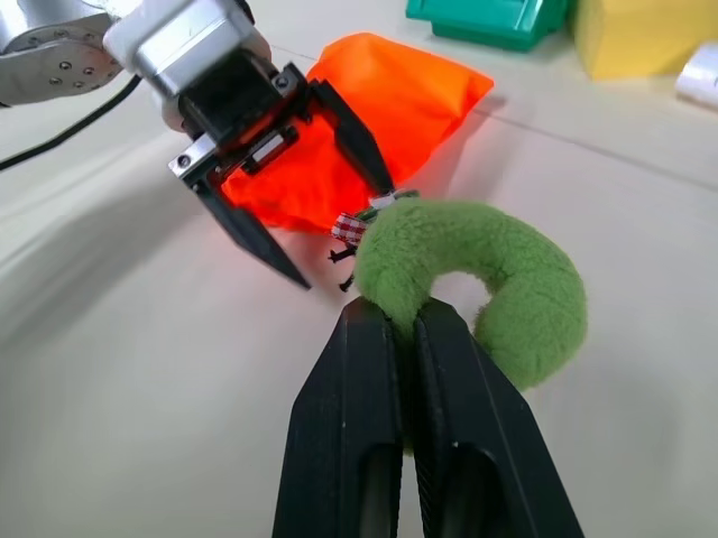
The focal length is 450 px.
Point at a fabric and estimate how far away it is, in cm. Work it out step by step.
Location: (420, 240)
Opposite edges: (363, 238), (585, 331)
Span in pixels = √((585 − 363)² + (331 − 238)²) = 241 px
True span ≈ 4.9 cm
Depth = focal length × true span / span in pixels = 450 × 4.9 / 241 = 9.1 cm
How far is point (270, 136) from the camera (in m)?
0.219
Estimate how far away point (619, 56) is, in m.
0.314
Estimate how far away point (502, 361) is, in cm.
8.8
